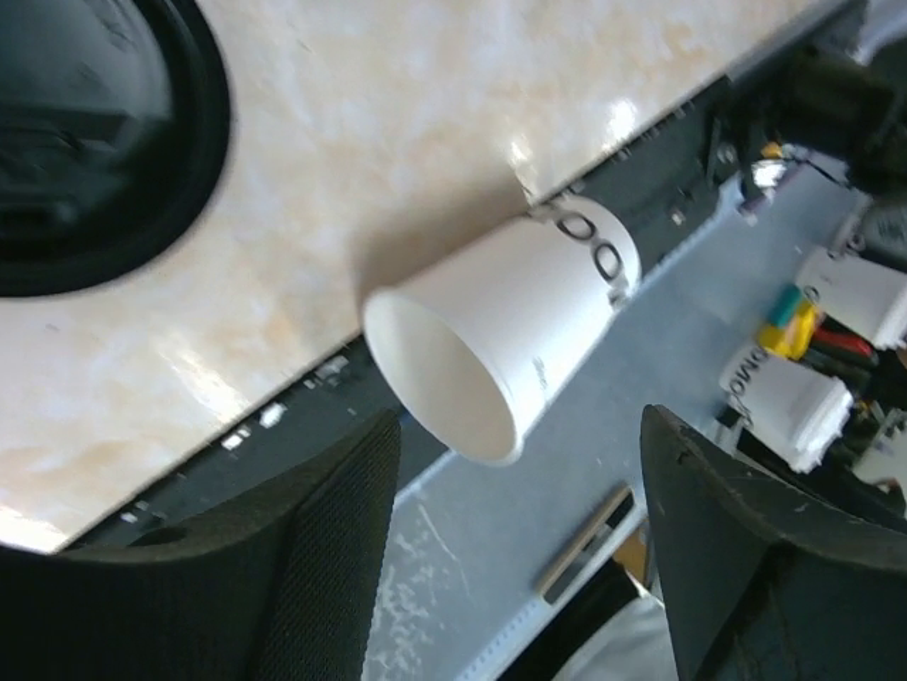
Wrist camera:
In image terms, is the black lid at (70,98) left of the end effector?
yes

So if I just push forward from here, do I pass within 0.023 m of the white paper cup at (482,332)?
no

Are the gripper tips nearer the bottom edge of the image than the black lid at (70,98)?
yes

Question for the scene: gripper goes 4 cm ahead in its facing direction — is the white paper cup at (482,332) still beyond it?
yes

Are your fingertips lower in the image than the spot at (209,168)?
yes

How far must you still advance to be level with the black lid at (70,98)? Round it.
6 cm

